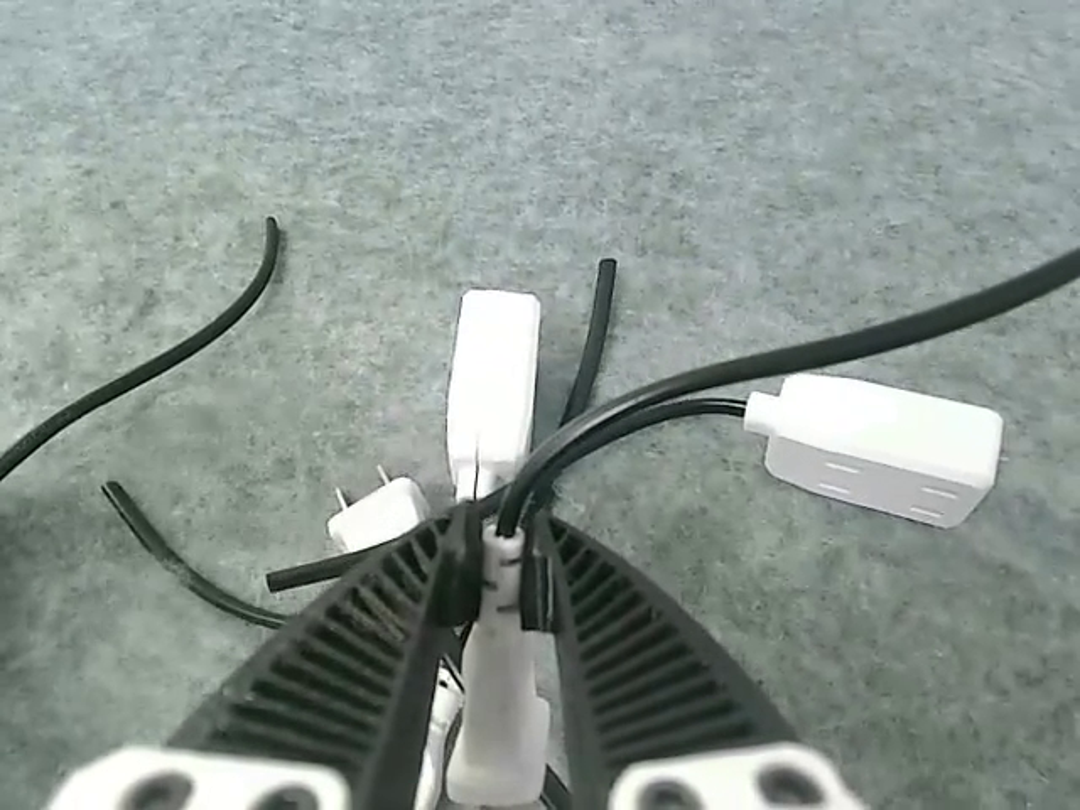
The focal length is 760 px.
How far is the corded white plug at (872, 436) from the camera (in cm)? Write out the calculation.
Actual size ≈ 3.1 cm
Edges: (857, 503), (884, 385)
Size in pixels = √((884 − 857)² + (503 − 385)²) = 121 px
Distance = focal length × actual size ÷ size in pixels = 760 × 3.1 ÷ 121 = 19.5 cm
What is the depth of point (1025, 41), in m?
0.303
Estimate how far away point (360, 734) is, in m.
0.081
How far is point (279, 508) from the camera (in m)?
0.205
